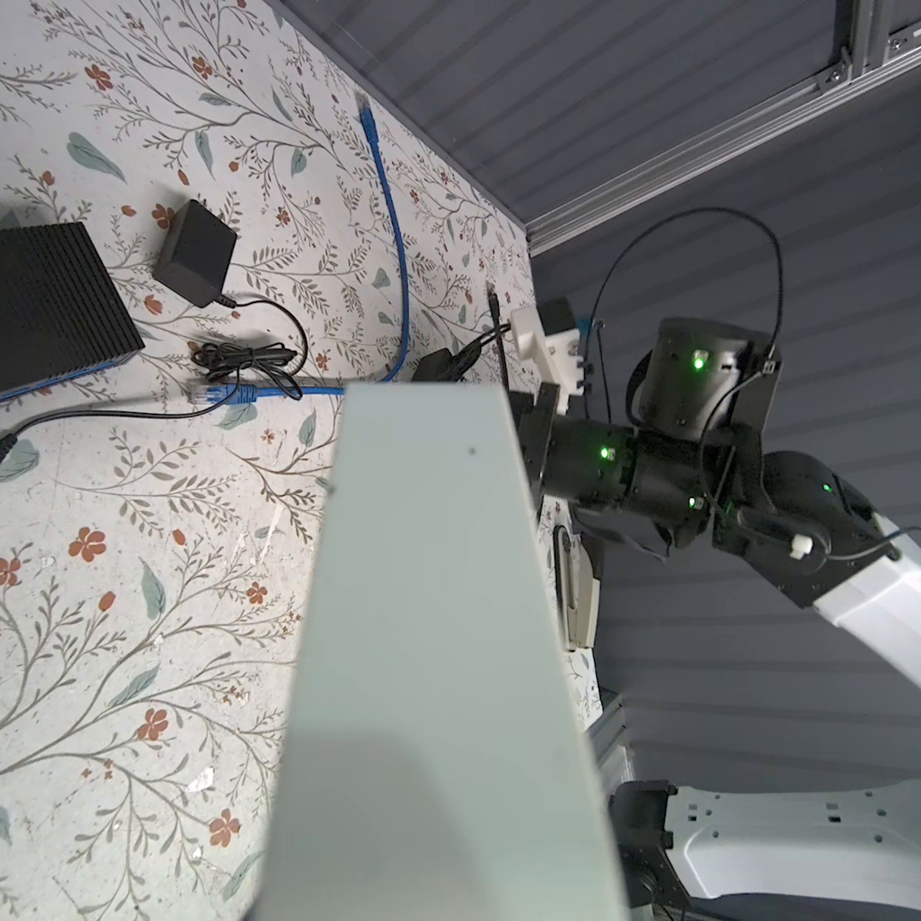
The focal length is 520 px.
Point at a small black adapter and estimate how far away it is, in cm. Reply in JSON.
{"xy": [196, 255], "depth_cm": 32.0}
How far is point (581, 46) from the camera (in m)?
0.585
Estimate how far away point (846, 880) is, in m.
0.373
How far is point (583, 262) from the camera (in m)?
0.872
